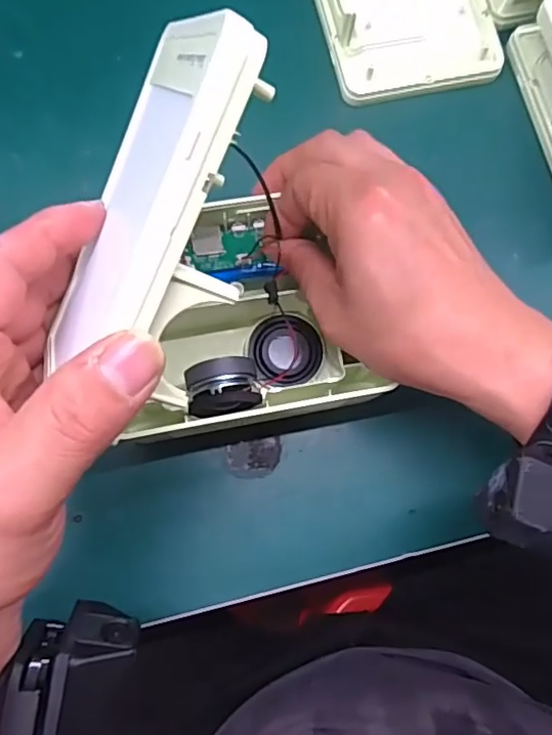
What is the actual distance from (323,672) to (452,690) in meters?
0.088

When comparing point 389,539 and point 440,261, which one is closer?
point 440,261

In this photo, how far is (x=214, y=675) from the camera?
0.459m

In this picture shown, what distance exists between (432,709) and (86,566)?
213 millimetres

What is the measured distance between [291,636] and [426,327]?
0.338m

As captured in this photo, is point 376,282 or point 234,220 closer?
point 376,282

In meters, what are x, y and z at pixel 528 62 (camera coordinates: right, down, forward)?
(0.153, -0.182, 0.354)

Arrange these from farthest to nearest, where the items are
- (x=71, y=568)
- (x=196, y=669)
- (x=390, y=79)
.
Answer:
(x=196, y=669) → (x=390, y=79) → (x=71, y=568)

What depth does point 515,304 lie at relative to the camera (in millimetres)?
246

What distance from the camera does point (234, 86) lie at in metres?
0.147

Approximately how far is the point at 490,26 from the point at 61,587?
0.399m

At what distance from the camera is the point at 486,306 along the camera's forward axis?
0.761ft

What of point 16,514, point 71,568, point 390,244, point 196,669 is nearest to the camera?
point 16,514

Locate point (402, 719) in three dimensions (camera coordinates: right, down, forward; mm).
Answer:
(73, 202, 323)

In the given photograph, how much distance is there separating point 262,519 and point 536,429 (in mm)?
146

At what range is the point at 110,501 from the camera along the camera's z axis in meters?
0.305

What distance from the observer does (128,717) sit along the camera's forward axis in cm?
43.9

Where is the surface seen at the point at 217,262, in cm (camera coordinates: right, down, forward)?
(-2.9, -5.2, 30.0)

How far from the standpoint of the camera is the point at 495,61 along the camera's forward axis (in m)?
0.350

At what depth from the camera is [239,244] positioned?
0.998 ft

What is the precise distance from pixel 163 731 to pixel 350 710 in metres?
0.185

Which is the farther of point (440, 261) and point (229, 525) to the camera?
point (229, 525)

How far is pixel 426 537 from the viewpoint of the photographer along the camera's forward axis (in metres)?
0.304
